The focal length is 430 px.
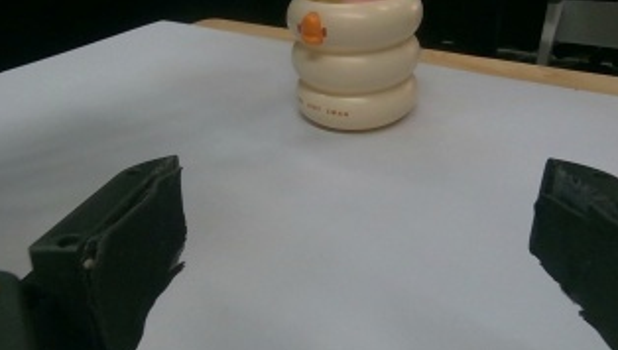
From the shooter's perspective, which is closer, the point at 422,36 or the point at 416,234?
the point at 416,234

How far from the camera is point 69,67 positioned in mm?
521

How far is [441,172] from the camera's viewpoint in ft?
0.94

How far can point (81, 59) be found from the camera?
0.55m

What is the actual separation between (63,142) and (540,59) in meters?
1.63

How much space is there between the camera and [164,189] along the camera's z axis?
3.47 inches

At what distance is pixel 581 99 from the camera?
0.35m

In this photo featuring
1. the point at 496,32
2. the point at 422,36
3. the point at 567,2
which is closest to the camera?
the point at 567,2

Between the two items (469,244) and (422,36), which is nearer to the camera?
(469,244)

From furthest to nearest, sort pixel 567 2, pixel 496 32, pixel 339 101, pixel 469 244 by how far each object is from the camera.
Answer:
pixel 496 32 → pixel 567 2 → pixel 339 101 → pixel 469 244

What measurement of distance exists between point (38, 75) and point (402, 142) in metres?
0.45

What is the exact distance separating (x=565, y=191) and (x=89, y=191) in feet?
0.99

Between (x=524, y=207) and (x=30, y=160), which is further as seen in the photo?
(x=30, y=160)

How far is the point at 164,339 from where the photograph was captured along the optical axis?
201mm

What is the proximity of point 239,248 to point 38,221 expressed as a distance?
141 millimetres

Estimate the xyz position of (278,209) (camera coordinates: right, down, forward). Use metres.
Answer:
(-0.019, 0.021, 0.271)

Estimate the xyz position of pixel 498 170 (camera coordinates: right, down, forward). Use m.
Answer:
(0.128, -0.003, 0.285)

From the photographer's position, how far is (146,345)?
19.9cm

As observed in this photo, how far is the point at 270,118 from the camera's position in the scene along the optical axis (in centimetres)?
37.1

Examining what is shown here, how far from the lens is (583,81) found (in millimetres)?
424

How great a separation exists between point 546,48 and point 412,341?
5.356 feet

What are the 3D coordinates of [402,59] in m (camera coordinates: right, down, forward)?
(0.069, -0.085, 0.311)

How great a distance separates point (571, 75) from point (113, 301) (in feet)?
1.62
